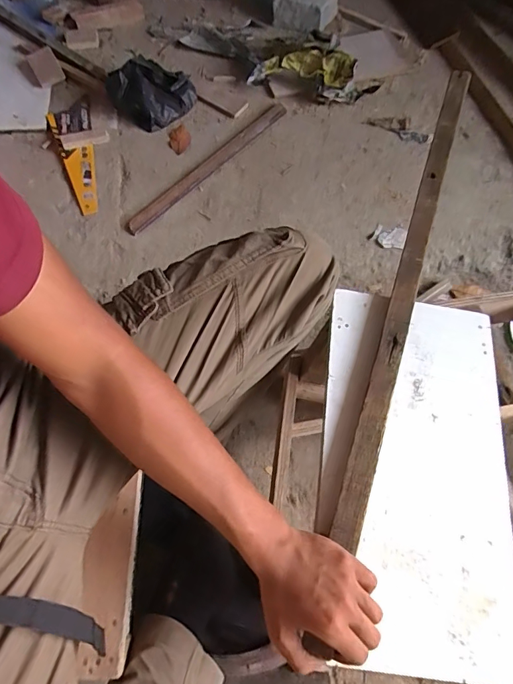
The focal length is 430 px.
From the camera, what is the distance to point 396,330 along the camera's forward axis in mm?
553

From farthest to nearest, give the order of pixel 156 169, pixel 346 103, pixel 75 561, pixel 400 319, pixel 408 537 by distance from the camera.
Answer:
pixel 346 103
pixel 156 169
pixel 400 319
pixel 408 537
pixel 75 561

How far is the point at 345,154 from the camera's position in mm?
1012

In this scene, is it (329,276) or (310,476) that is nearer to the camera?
(329,276)

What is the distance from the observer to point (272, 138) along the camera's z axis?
1034mm

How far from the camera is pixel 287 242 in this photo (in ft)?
1.634

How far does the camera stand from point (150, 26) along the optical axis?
3.897 feet

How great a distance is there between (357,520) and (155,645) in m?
0.264

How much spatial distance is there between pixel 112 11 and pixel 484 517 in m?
1.426

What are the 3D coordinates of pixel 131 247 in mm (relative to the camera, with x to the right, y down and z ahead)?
(-254, -192, 881)

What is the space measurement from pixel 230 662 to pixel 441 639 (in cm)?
30.4

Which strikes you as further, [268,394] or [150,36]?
[150,36]

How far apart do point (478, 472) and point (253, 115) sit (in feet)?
3.112

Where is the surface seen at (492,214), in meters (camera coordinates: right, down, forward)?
(0.539, -0.292, 0.993)

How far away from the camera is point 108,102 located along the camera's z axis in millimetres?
1034

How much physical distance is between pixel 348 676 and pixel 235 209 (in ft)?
2.796

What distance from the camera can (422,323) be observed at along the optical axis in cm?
58.8

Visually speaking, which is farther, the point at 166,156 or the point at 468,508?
the point at 166,156

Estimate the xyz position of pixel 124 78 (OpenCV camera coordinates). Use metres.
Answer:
(-0.301, -0.599, 0.986)

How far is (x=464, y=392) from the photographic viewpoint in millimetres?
551

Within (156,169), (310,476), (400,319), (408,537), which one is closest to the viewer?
(408,537)

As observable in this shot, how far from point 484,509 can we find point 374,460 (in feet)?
0.479

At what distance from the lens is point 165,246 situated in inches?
34.88
